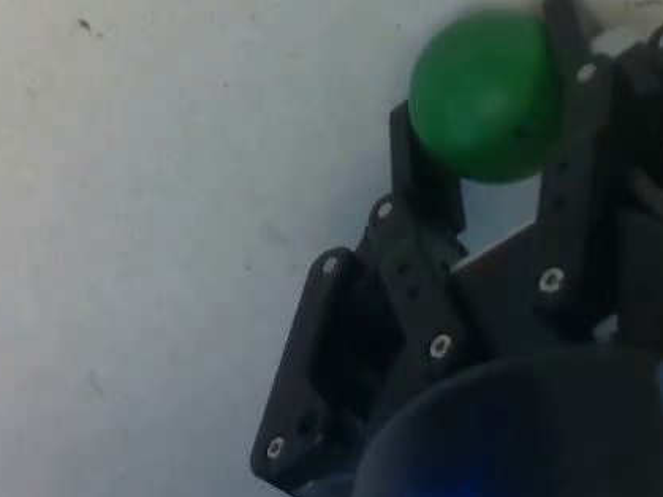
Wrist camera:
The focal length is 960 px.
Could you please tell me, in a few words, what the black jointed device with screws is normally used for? Gripping and holding objects.
Estimate depth: the point at (x=37, y=160). Give it in inches. Number only. 11.4
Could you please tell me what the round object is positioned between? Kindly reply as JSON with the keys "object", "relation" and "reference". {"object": "green ball", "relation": "between", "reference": "black gripper fingers"}
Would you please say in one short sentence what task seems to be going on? The robot gripper seems to be grasping a green ball.
I'd like the distance from the camera to the ball at (x=488, y=98). Give it in inches. Number only. 8.9
